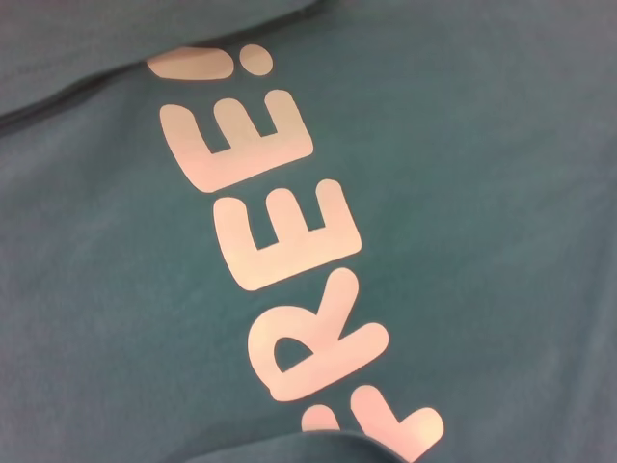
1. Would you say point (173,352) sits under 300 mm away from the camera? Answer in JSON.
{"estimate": true}
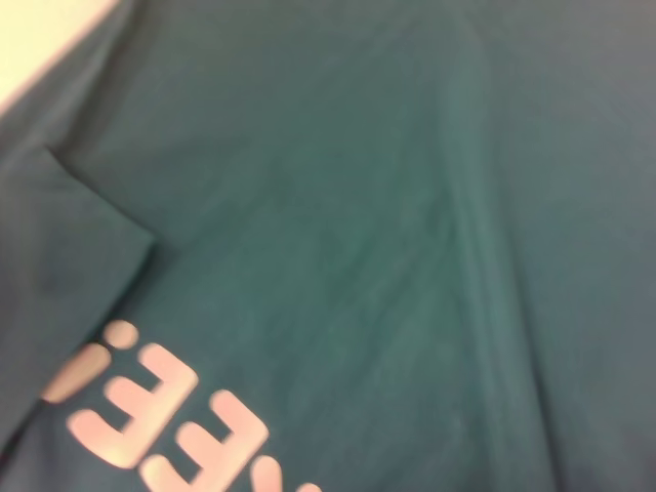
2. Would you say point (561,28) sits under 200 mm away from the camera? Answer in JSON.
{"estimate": false}
